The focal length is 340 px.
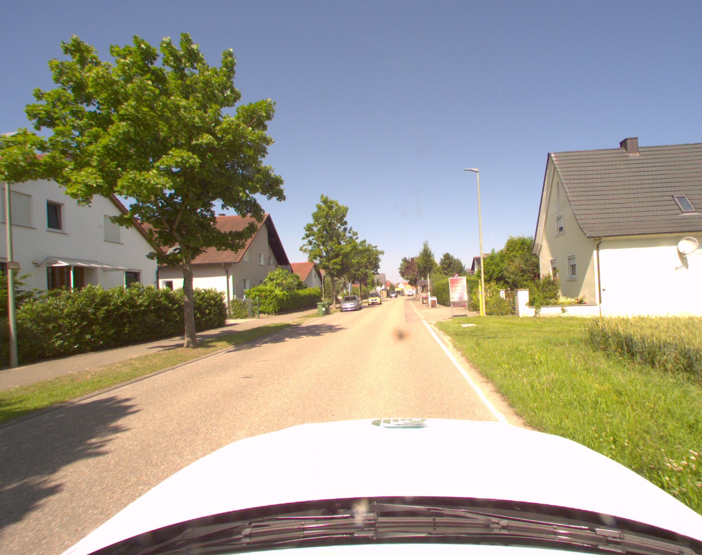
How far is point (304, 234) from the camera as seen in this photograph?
35703 millimetres

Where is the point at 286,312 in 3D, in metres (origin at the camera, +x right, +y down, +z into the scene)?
(-5.70, 3.26, 32.14)

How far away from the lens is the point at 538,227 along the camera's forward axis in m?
22.6

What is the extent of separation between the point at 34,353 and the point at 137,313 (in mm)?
3549

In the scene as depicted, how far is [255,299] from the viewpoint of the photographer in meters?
29.6

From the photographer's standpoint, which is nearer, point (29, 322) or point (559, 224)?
point (29, 322)

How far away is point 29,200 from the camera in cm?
1603

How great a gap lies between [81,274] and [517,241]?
99.0ft

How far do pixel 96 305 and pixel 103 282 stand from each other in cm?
748

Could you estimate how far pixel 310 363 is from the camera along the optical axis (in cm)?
761

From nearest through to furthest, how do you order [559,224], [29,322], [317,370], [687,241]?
[317,370]
[29,322]
[687,241]
[559,224]

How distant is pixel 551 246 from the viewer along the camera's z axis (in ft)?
70.3

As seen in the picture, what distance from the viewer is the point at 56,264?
53.2 feet

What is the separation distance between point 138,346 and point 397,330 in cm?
957

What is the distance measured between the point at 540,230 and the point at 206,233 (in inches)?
825

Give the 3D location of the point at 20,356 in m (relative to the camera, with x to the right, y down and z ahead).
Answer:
(-8.81, 2.14, 10.33)

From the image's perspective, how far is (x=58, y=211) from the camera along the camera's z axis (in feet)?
57.0

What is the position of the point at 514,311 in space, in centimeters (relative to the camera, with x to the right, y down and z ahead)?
(881, 181, 1717)

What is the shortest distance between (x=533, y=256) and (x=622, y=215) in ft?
30.6

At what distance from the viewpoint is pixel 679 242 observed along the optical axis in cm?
1534

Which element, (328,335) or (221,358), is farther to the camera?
(328,335)

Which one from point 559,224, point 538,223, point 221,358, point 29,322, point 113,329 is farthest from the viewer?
point 538,223

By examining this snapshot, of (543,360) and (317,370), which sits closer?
(543,360)
